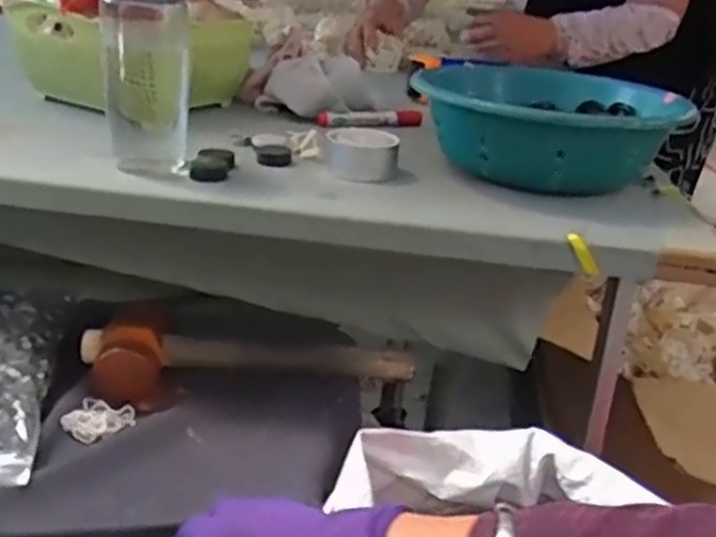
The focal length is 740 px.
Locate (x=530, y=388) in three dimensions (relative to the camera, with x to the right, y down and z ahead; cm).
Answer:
(29.8, 20.7, 126.8)

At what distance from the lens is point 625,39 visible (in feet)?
4.414

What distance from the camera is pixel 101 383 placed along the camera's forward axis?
25.05 inches

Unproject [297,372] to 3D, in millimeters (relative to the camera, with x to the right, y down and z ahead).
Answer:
(-58, 100, 711)

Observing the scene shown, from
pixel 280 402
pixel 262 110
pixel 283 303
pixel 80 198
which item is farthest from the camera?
pixel 262 110

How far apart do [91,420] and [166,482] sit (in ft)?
0.298

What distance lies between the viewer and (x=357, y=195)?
2.060ft

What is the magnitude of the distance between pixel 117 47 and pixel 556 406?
94.6 centimetres

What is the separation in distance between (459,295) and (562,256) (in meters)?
0.174

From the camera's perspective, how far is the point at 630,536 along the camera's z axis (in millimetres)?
359

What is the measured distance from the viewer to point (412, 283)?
2.414 ft

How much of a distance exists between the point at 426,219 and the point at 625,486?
9.84 inches

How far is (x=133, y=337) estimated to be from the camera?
0.654 m

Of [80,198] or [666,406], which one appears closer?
[80,198]

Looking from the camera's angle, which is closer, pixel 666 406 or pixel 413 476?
pixel 413 476

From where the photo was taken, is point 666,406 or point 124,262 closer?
point 124,262

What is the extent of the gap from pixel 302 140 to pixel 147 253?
0.206 metres

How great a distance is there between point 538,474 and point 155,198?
0.373 metres

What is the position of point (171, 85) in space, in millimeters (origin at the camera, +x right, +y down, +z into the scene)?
(-160, -156, 638)

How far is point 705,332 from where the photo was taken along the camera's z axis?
1.286m

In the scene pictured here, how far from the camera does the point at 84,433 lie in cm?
59.9

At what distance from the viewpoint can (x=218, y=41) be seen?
0.873 meters

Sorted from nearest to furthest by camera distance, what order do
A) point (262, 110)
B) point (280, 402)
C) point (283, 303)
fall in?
point (280, 402) < point (283, 303) < point (262, 110)
